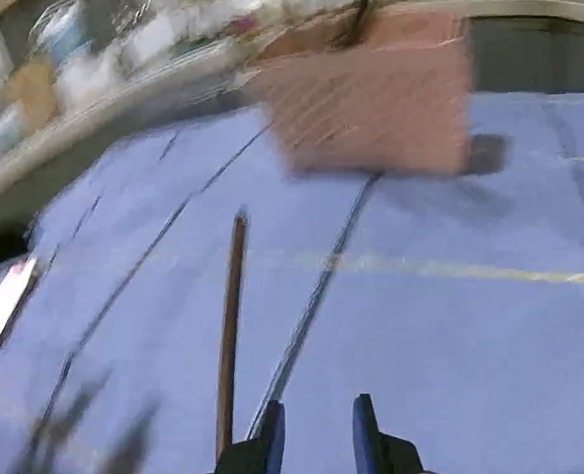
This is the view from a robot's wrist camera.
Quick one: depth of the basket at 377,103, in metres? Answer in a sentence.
The distance between the lens and the basket at 377,103 is 0.263 metres.
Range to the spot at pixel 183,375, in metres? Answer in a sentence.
In camera coordinates, the spot at pixel 183,375 has a depth of 0.204 metres.
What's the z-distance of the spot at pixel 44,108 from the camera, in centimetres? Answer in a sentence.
Looking through the camera, the spot at pixel 44,108 is about 114.7 centimetres away.
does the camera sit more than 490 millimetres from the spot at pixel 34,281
no
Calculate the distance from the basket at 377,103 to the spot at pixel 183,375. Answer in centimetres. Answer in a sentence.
In the real scene, the basket at 377,103 and the spot at pixel 183,375 are separated by 21.9 centimetres, point to point.
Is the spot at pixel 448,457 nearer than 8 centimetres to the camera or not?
no
